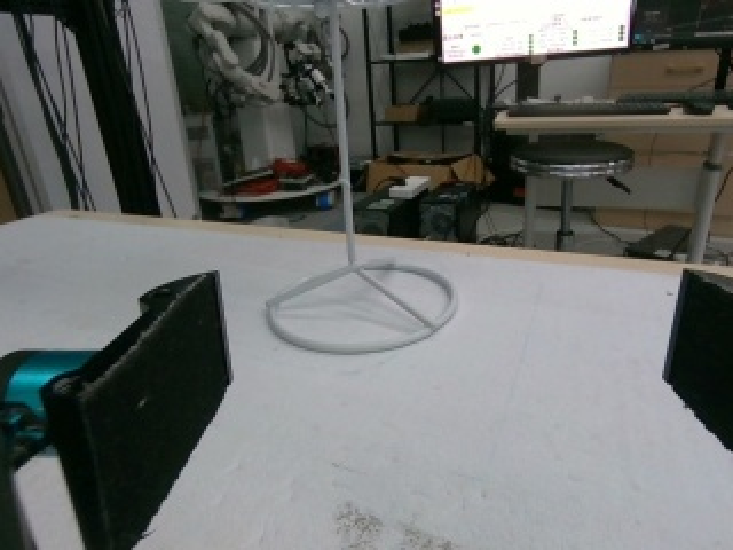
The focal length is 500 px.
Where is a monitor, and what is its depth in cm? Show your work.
Pixel: (489, 30)
Opposite edges: (436, 32), (628, 32)
Span in the image = 628 - 436 = 192 px
Real span ≈ 59.4 cm
Distance = focal length · real span / span in the image = 500 · 59.4 / 192 = 154.7 cm
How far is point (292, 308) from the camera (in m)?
0.363
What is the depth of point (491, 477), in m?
0.207
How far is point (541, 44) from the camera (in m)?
1.572
